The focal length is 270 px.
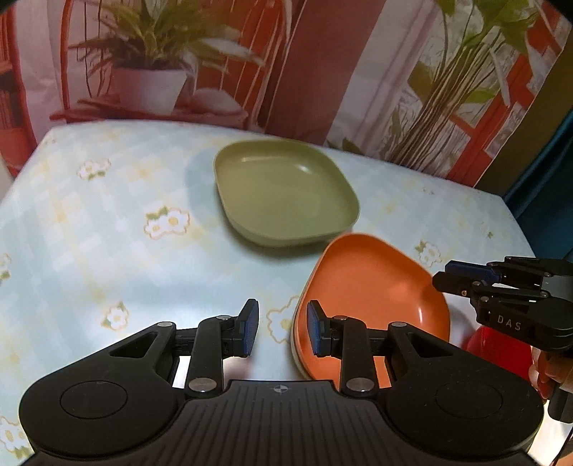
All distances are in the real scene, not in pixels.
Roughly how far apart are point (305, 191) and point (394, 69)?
0.27 meters

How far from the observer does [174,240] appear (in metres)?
0.23

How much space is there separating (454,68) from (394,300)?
40.5 centimetres

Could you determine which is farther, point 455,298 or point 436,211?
point 436,211

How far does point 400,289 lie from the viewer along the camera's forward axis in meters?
0.23

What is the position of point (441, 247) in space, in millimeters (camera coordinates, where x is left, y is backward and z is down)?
(-219, -321, 7)

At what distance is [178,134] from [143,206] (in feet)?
0.46

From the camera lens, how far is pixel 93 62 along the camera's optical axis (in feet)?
0.96

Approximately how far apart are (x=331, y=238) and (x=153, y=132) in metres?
0.28

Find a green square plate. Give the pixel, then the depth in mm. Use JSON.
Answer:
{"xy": [287, 194], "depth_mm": 295}

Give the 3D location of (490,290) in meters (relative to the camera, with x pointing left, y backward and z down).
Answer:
(-0.169, -0.165, 0.039)

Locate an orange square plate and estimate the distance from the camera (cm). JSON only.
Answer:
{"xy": [372, 298], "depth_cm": 21.9}

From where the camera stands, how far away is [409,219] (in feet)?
1.10

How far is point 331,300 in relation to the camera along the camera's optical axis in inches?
8.00

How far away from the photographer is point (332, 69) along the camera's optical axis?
0.35 meters

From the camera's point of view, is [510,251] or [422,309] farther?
[510,251]

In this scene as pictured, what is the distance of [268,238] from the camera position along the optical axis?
230 millimetres

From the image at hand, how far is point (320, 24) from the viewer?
28.8cm

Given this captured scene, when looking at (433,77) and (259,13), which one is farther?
(433,77)
